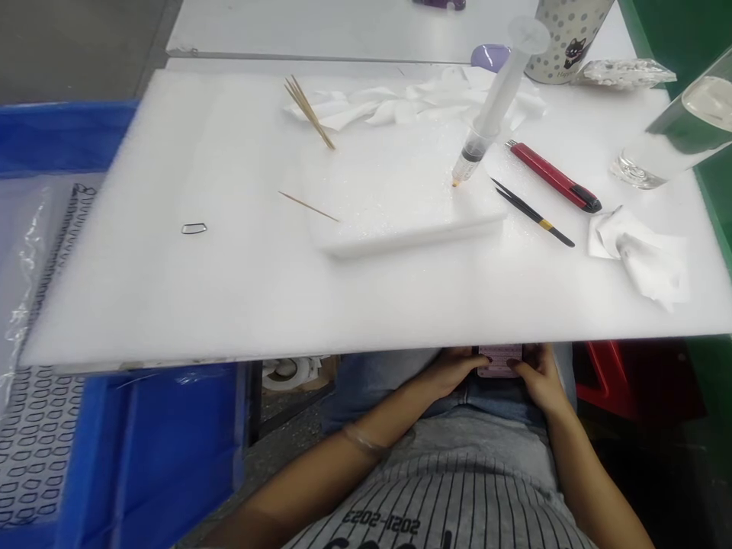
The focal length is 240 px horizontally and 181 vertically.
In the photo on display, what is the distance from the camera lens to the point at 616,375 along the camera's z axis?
1.154 feet

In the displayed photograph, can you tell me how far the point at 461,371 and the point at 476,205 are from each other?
26.3cm

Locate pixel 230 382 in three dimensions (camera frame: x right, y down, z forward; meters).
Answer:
(-0.190, 0.222, 0.499)

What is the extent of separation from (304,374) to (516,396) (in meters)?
0.633

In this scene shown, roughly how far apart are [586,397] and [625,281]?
60.2 cm

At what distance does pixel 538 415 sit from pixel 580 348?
0.325m

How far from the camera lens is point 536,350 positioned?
0.291m

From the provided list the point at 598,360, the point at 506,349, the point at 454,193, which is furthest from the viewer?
the point at 598,360

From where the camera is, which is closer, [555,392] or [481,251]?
[481,251]

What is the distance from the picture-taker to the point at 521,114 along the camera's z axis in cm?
21.9

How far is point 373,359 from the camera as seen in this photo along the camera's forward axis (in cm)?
32.5

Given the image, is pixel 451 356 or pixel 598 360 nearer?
pixel 451 356

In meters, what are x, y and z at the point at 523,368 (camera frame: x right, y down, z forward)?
(0.191, 0.164, 0.264)

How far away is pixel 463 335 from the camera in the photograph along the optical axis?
0.189 metres

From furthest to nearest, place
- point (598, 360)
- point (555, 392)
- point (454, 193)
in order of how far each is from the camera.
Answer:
point (598, 360) > point (555, 392) > point (454, 193)

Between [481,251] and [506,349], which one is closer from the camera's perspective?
[481,251]

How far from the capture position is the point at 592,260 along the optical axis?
164 millimetres

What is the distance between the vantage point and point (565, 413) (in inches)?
9.03

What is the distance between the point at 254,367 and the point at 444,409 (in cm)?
36.9

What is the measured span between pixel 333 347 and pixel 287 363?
2.211 feet

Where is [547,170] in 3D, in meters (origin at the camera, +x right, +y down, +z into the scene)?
(0.171, -0.142, 0.195)

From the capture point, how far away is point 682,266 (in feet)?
0.431

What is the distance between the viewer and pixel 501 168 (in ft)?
0.726
